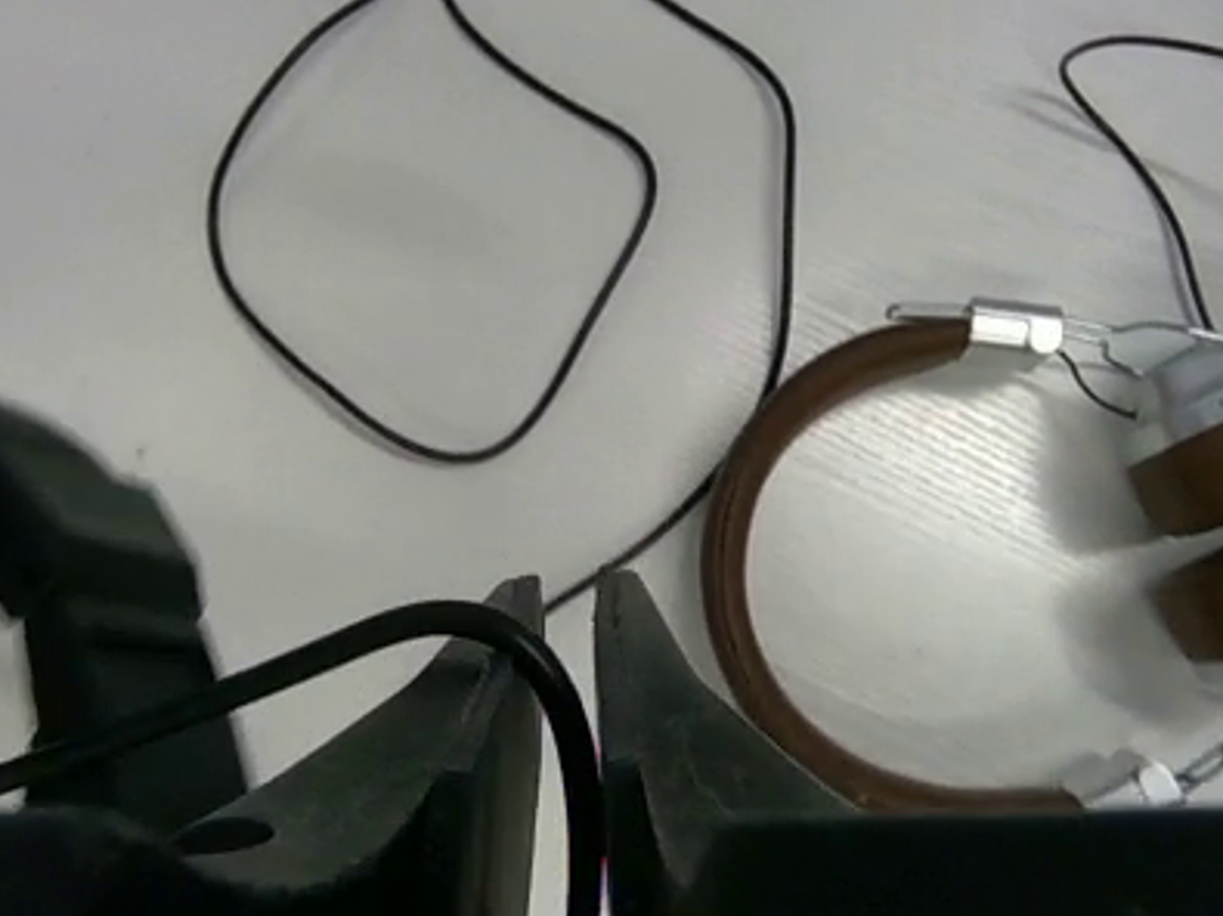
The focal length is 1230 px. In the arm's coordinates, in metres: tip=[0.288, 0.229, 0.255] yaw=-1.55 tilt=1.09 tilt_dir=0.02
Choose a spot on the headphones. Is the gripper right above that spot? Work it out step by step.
Headphones: at (757, 533)
Where the gripper would land: (603, 668)
Offset right in the image ≈ 0.048 m
Offset up in the image ≈ 0.040 m
Image right, in the arm's axes = (cos(yaw), sin(yaw)) = (cos(-1.55), sin(-1.55)) = (0.021, -1.000)
Image up, in the arm's axes = (-sin(yaw), cos(yaw)) = (1.000, 0.021)
Move = offset right × image right + offset up × image up = 0.048 × (0.021, -1.000) + 0.040 × (1.000, 0.021) = (0.041, -0.047) m
Target = tip + move = (0.288, 0.229) + (0.041, -0.047) = (0.329, 0.182) m
Length of the move = √(0.041² + (-0.047)²) = 0.062 m
Lined up (within 0.02 m)? 0.062 ≥ 0.02, so no
